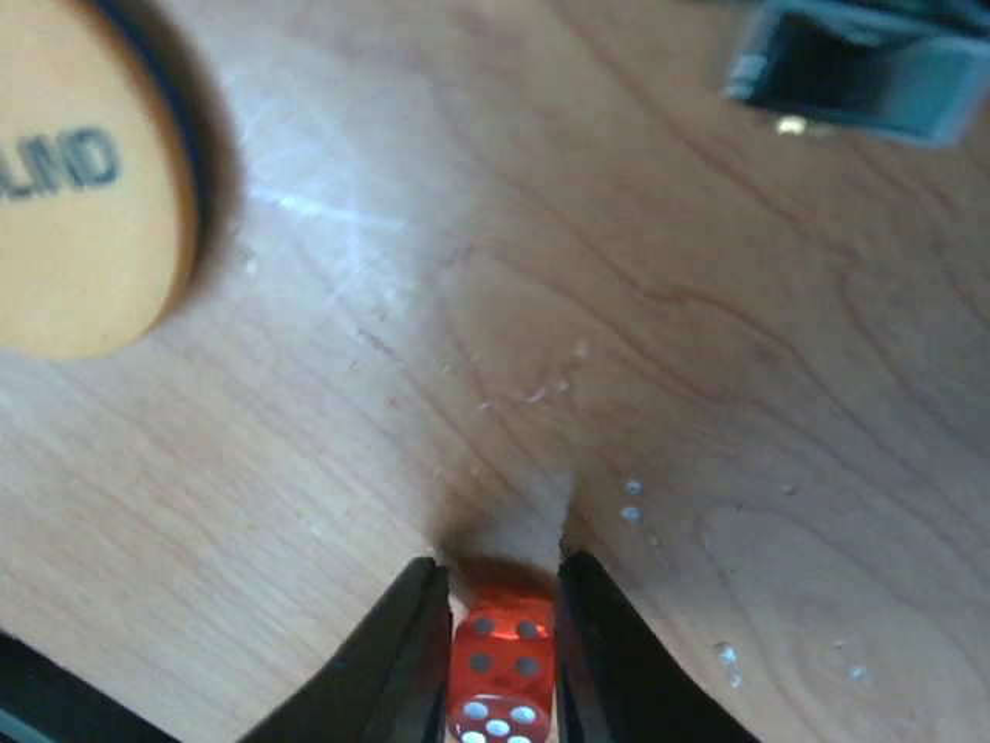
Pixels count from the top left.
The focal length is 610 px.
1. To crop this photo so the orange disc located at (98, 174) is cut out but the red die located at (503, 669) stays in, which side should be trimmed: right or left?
Left.
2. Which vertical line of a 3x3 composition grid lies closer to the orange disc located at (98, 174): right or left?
Left.
